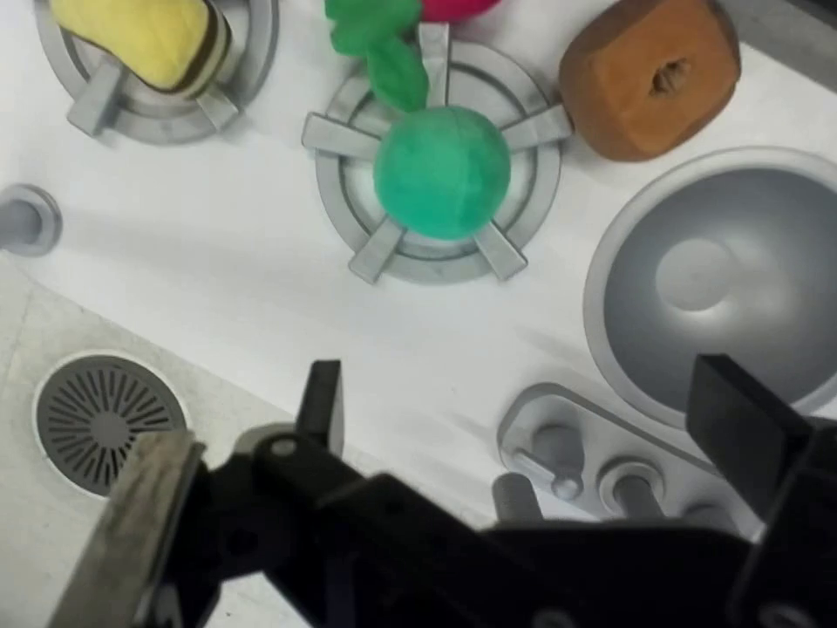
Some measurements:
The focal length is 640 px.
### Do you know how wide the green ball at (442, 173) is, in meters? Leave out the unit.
0.067

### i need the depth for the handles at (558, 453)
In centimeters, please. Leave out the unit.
36.4

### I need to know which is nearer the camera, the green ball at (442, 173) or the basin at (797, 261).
green ball

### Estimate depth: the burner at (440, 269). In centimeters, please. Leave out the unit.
37.4

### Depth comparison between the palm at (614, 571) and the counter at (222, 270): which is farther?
counter

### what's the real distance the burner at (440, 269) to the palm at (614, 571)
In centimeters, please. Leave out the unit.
29.4

